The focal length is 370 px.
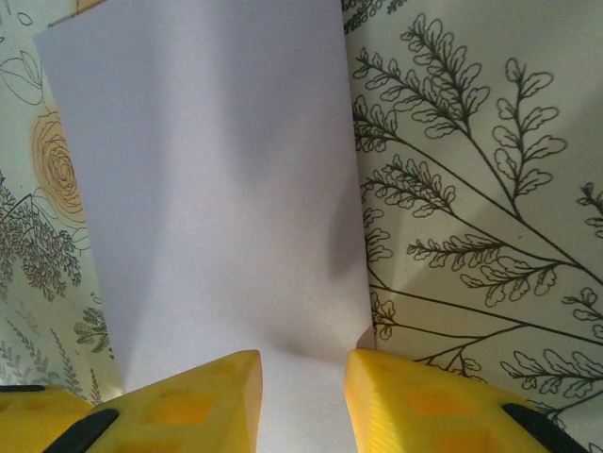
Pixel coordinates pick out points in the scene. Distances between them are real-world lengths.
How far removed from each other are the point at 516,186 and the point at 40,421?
0.180 m

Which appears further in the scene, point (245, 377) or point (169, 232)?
point (169, 232)

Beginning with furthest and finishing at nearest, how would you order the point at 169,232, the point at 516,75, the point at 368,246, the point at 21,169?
the point at 21,169, the point at 169,232, the point at 368,246, the point at 516,75

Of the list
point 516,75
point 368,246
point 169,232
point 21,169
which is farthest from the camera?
point 21,169

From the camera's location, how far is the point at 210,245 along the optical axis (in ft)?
0.336

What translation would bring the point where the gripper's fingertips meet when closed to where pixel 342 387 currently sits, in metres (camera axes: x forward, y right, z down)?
(0.001, 0.009, 0.006)

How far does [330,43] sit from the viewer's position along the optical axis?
0.073 meters

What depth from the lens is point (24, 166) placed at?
0.459 feet

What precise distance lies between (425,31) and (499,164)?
27 millimetres

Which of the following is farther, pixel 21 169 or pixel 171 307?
pixel 21 169

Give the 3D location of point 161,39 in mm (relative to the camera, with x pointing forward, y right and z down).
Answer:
(92, -36, -47)

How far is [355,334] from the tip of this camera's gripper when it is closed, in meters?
0.015

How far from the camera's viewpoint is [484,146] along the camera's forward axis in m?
0.065

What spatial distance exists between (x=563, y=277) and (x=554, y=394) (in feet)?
0.080

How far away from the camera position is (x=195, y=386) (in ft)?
0.235

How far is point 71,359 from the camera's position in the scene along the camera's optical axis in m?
0.164

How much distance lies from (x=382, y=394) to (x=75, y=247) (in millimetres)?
124

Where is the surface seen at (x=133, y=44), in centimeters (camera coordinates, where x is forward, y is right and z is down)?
(9.7, -4.6, -4.8)

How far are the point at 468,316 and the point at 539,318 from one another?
12 mm

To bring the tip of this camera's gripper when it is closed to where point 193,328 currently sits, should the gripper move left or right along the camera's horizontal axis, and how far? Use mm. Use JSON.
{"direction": "left", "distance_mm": 36}

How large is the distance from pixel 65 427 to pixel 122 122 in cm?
12.4

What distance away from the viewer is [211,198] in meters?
0.098

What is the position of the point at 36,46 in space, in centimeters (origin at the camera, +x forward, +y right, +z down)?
(11.7, -8.6, -5.8)

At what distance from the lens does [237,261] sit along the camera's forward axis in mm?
99

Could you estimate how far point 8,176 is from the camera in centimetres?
14.7

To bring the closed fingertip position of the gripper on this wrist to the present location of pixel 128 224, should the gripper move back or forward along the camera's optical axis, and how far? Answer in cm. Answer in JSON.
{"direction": "forward", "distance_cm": 2.4}

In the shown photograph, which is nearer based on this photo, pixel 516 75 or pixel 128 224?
pixel 516 75
